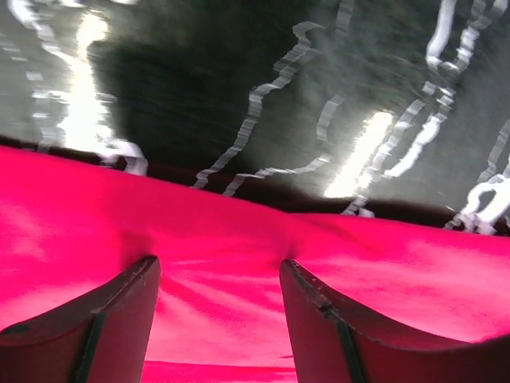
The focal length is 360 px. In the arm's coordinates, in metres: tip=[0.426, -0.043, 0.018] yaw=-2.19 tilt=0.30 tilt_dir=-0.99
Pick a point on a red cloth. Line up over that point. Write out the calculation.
Red cloth: at (32, 229)
Spot straight below the gripper: (217, 267)
Gap right in the image ≈ -0.069 m
Gap up in the image ≈ 0.023 m
Image right, in the arm's axes = (cos(yaw), sin(yaw)) = (cos(-2.19), sin(-2.19)) = (-0.580, -0.814)
Image up, in the arm's axes = (-sin(yaw), cos(yaw)) = (0.814, -0.580)
Move = gap right * image right + gap up * image up = -0.069 * (-0.580, -0.814) + 0.023 * (0.814, -0.580) = (0.059, 0.043) m
Goal = tip + move = (0.426, -0.043) + (0.059, 0.043) = (0.485, 0.000) m
Distance to move = sqrt(0.059^2 + 0.043^2) = 0.073 m
Lined up already (within 0.02 m)? 0.073 >= 0.02, so no
